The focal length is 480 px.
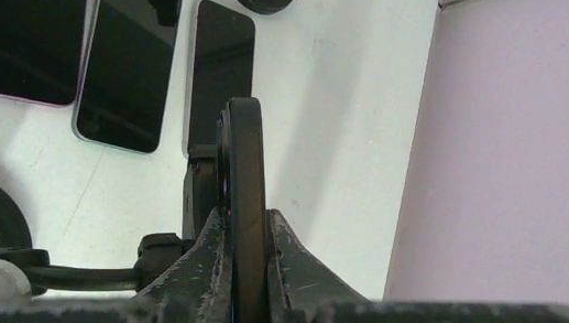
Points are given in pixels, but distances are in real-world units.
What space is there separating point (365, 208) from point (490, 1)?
46.2 centimetres

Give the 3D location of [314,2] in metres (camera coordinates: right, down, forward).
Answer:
(0.033, -0.182, 0.549)

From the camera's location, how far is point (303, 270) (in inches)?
3.76

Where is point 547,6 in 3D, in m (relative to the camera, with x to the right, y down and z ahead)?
(0.402, -0.238, 0.747)

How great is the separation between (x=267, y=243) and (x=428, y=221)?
653 millimetres

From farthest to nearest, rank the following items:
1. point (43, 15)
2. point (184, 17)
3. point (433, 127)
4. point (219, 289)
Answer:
point (433, 127)
point (184, 17)
point (43, 15)
point (219, 289)

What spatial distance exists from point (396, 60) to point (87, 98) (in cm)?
47.0

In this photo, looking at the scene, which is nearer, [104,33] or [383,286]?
[104,33]

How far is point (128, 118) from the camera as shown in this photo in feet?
1.185

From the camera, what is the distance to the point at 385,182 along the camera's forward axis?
0.646 m

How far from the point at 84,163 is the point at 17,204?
54 mm

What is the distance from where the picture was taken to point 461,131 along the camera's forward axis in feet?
2.464

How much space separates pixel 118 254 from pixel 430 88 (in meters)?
0.630

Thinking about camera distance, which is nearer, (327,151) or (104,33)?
(104,33)

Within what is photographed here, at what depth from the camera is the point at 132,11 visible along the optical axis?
0.366 metres

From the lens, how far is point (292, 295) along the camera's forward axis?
0.270 feet

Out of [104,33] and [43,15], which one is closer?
[43,15]

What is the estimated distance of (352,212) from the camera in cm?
58.8

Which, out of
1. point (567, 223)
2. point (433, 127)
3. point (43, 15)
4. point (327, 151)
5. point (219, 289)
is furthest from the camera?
point (433, 127)

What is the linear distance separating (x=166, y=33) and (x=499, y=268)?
20.12 inches

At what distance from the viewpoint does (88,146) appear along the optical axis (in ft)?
1.124

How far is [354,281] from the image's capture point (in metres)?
0.584

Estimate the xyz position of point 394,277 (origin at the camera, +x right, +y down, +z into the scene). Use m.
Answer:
(0.164, 0.173, 0.720)
